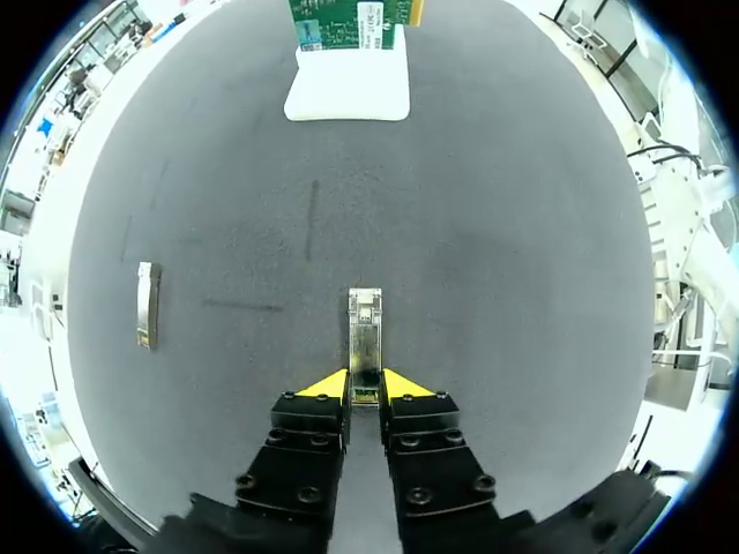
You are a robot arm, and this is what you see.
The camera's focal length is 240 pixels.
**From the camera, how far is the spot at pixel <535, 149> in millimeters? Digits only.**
126

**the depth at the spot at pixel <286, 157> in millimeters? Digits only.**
123

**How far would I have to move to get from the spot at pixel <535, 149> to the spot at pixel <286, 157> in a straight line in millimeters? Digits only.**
168

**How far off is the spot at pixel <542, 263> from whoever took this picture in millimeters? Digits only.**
117

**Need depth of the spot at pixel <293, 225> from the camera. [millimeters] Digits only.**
118

